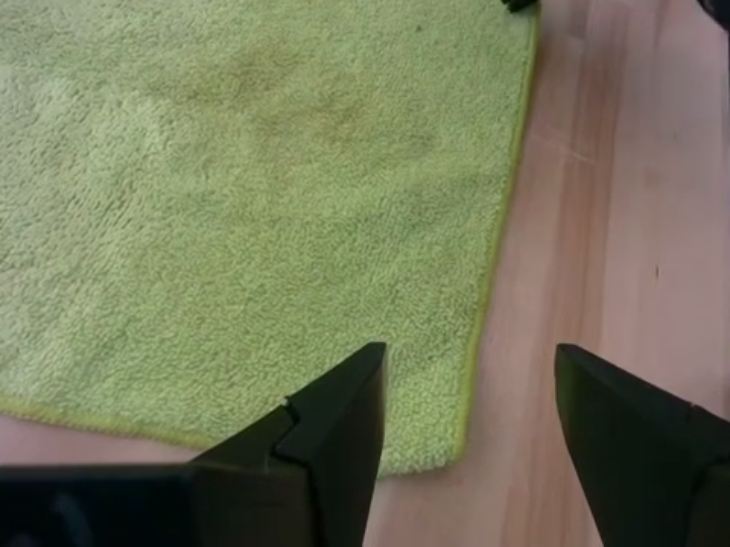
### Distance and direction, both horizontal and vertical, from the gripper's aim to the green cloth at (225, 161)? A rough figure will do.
4 in left, 1 in up.

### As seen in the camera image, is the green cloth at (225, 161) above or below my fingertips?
Above.

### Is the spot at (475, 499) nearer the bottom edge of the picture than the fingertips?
Yes.

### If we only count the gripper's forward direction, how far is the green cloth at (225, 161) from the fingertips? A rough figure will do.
5 in.

